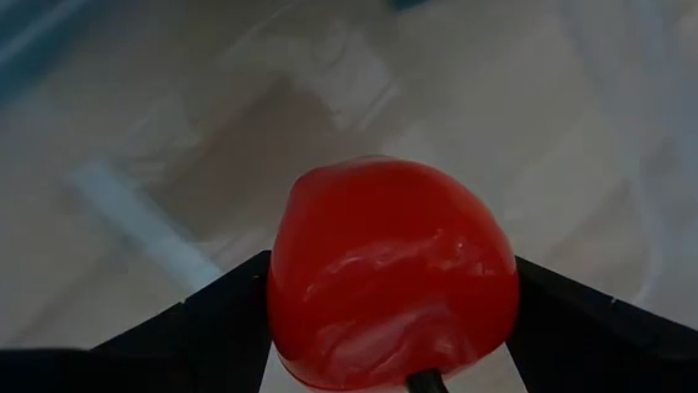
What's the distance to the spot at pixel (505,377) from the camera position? 191 millimetres.
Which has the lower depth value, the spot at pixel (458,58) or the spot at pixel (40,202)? The spot at pixel (40,202).
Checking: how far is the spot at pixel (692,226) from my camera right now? 198 millimetres.
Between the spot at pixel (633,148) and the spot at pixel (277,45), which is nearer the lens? The spot at pixel (277,45).
